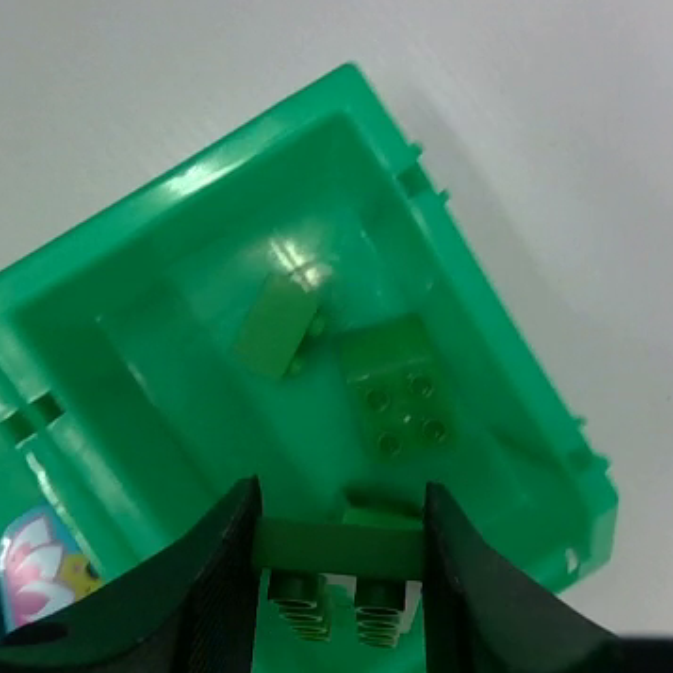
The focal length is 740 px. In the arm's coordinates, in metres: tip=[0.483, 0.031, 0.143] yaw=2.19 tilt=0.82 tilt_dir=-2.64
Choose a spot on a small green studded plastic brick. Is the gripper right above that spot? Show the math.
Small green studded plastic brick: pixel (336, 558)
Going straight down, the gripper lands at: (345, 495)
Gap right in the picture: about -0.003 m
Gap up in the picture: about -0.008 m
Picture right, in the arm's axes = (cos(yaw), sin(yaw)) = (cos(2.19), sin(2.19)) = (-0.580, 0.814)
Picture up, in the arm's axes = (-sin(yaw), cos(yaw)) = (-0.814, -0.580)
Move = gap right * picture right + gap up * picture up = -0.003 * (-0.580, 0.814) + (-0.008) * (-0.814, -0.580) = (0.008, 0.002) m
Target = tip + move = (0.483, 0.031) + (0.008, 0.002) = (0.491, 0.033) m
Length of the move = sqrt(0.008^2 + 0.002^2) = 0.008 m
Lined up (within 0.02 m)? 0.008 < 0.02, so yes
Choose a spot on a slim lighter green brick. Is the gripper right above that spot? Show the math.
Slim lighter green brick: pixel (276, 315)
Going straight down, the gripper lands at: (345, 495)
Gap right in the picture: about -0.016 m
Gap up in the picture: about 0.042 m
Picture right, in the arm's axes = (cos(yaw), sin(yaw)) = (cos(2.19), sin(2.19)) = (-0.580, 0.814)
Picture up, in the arm's axes = (-sin(yaw), cos(yaw)) = (-0.814, -0.580)
Move = gap right * picture right + gap up * picture up = -0.016 * (-0.580, 0.814) + 0.042 * (-0.814, -0.580) = (-0.025, -0.037) m
Target = tip + move = (0.483, 0.031) + (-0.025, -0.037) = (0.458, -0.006) m
Length of the move = sqrt((-0.025)^2 + (-0.037)^2) = 0.045 m
Lined up (within 0.02 m)? 0.045 >= 0.02, so no
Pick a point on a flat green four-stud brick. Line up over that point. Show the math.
Flat green four-stud brick: pixel (408, 404)
Going straight down, the gripper lands at: (345, 495)
Gap right in the picture: about 0.030 m
Gap up in the picture: about 0.012 m
Picture right, in the arm's axes = (cos(yaw), sin(yaw)) = (cos(2.19), sin(2.19)) = (-0.580, 0.814)
Picture up, in the arm's axes = (-sin(yaw), cos(yaw)) = (-0.814, -0.580)
Move = gap right * picture right + gap up * picture up = 0.030 * (-0.580, 0.814) + 0.012 * (-0.814, -0.580) = (-0.027, 0.017) m
Target = tip + move = (0.483, 0.031) + (-0.027, 0.017) = (0.456, 0.048) m
Length of the move = sqrt((-0.027)^2 + 0.017^2) = 0.032 m
Already lined up (within 0.02 m)? 0.032 >= 0.02, so no
